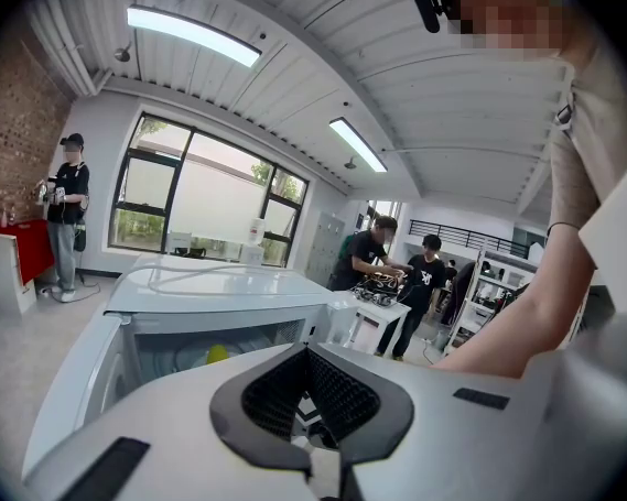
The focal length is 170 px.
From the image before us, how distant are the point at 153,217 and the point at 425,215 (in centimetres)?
1020.2

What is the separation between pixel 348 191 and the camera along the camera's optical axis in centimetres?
448.0

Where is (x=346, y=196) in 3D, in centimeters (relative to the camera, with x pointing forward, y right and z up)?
(458.6, 93.3, 152.7)

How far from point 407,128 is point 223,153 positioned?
2.982 meters

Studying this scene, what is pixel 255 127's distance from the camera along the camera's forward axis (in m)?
2.482

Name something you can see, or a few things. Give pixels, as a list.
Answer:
- corn (217, 354)

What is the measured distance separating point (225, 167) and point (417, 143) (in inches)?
124.93

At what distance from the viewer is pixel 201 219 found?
2635mm

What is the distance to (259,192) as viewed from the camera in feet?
10.721

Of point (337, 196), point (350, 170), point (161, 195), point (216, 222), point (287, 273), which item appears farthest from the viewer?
point (337, 196)

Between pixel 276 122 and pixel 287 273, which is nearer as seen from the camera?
pixel 287 273

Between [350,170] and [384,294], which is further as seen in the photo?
[350,170]

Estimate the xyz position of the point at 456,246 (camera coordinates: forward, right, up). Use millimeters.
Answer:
(6612, 6784, 308)

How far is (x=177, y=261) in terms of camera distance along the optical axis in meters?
0.306

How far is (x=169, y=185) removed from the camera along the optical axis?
212.8 cm

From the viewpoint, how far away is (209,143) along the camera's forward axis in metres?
2.419

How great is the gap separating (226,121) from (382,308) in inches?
135.47

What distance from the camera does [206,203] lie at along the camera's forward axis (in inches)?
103.72
